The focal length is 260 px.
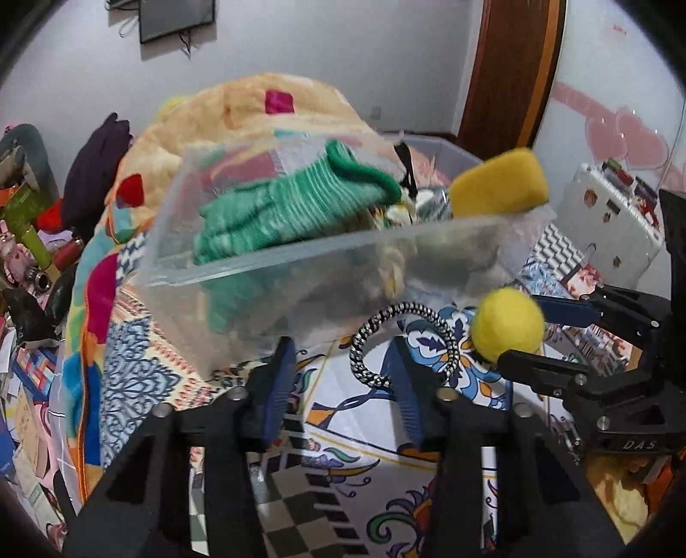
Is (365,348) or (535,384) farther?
(365,348)

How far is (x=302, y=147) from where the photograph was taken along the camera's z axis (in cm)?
21.4

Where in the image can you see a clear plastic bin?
(326, 258)

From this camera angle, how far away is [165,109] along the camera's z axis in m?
0.962

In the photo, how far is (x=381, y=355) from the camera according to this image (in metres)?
0.146

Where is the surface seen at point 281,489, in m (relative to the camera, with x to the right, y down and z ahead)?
(-0.028, 0.097, 0.089)

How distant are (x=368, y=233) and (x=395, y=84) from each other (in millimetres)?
1947

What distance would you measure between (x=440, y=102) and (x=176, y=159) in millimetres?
2072

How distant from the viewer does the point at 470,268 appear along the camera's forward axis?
0.150 m

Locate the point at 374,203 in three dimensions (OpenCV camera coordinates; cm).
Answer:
(1.3, -3.2, 11.1)

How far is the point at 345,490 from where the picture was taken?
9.1 cm

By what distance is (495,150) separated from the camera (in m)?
1.653

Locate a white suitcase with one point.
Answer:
(609, 223)

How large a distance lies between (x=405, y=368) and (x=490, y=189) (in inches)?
4.60

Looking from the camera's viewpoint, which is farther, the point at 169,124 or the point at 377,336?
the point at 169,124

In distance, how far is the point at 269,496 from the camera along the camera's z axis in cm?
8.5

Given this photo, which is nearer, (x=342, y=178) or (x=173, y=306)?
(x=173, y=306)

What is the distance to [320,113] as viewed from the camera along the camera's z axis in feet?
2.156

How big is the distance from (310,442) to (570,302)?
0.181 metres

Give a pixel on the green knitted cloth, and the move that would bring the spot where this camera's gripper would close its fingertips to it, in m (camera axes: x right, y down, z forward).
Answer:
[275,210], offset (-0.031, -0.065, -0.015)

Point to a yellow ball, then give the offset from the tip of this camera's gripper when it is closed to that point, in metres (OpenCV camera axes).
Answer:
[508, 331], offset (0.091, -0.005, -0.008)

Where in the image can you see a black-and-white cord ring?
(407, 307)

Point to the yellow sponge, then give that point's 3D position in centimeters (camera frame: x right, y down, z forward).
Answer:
(497,183), at (9.2, -5.6, 13.1)
